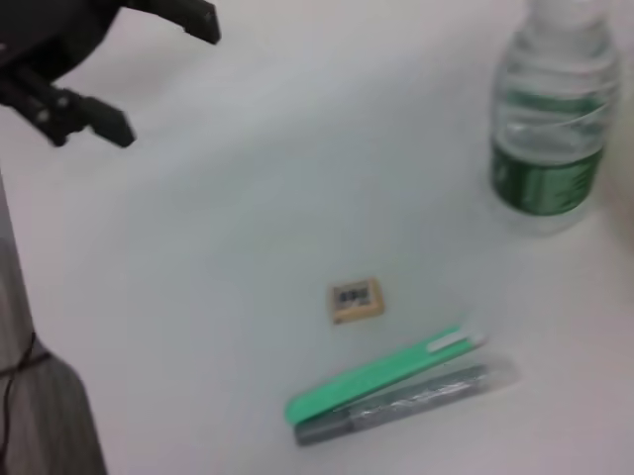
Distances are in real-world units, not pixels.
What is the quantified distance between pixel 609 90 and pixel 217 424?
0.279m

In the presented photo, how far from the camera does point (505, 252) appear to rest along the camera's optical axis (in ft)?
1.227

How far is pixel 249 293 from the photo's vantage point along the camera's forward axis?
0.399 meters

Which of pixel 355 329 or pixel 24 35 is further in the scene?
pixel 355 329

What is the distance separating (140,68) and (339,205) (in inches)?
9.38

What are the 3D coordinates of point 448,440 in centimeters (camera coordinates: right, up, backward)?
(6.8, -11.1, -33.1)

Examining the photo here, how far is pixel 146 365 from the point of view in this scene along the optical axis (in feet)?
1.282

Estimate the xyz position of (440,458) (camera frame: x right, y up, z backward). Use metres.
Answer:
(0.063, -0.119, -0.328)

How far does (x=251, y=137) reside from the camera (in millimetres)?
463

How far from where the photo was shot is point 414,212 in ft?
1.317

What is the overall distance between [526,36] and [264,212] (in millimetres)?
219

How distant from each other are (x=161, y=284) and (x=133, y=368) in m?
0.059

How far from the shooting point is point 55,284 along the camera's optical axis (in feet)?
1.430

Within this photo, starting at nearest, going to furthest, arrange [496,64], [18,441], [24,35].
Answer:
[24,35] < [496,64] < [18,441]

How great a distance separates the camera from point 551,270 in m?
0.363

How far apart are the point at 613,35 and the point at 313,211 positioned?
0.250 metres

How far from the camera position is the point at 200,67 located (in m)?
0.511

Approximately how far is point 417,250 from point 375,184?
2.37 inches

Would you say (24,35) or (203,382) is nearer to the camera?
(24,35)

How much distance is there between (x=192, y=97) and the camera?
49.6 cm

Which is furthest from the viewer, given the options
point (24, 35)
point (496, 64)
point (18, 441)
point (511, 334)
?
point (18, 441)

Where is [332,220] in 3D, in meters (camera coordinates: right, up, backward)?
(0.006, 0.013, -0.412)

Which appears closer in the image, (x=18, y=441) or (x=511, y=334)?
(x=511, y=334)
